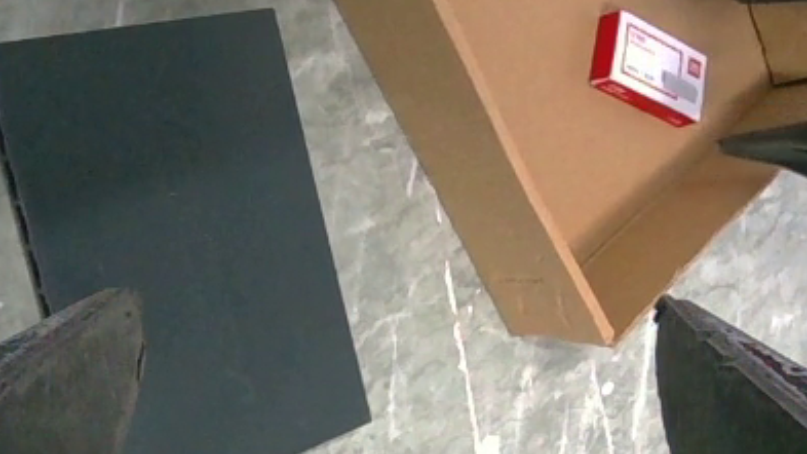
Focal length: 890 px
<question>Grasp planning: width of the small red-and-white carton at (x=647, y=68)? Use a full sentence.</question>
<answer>In reality, the small red-and-white carton at (x=647, y=68) is 43 mm wide.</answer>
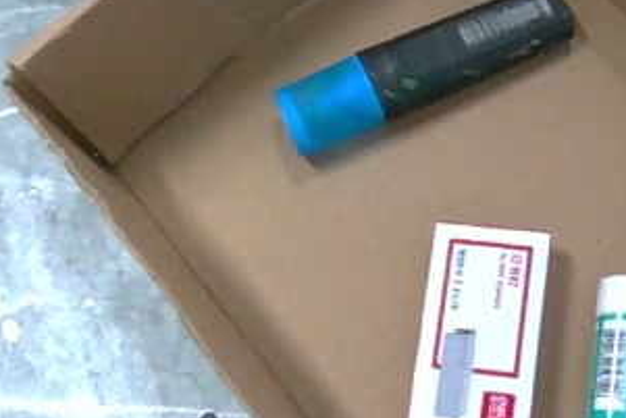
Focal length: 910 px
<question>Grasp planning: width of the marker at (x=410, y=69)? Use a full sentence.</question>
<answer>In reality, the marker at (x=410, y=69) is 25 mm wide.</answer>
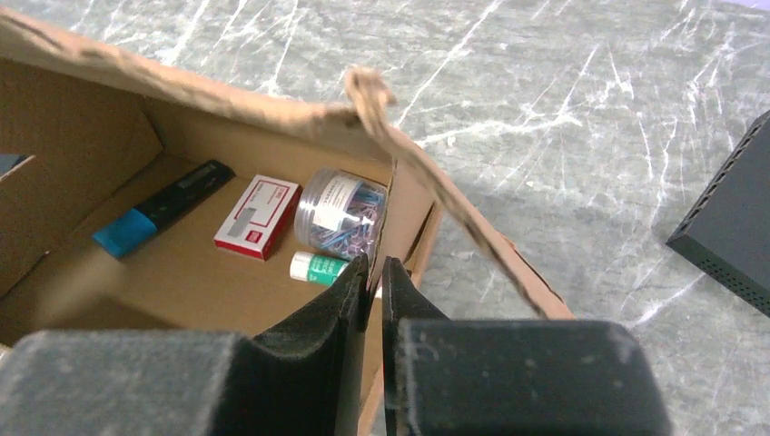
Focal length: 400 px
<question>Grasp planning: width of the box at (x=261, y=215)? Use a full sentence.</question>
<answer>In reality, the box at (x=261, y=215) is 42 mm wide.</answer>
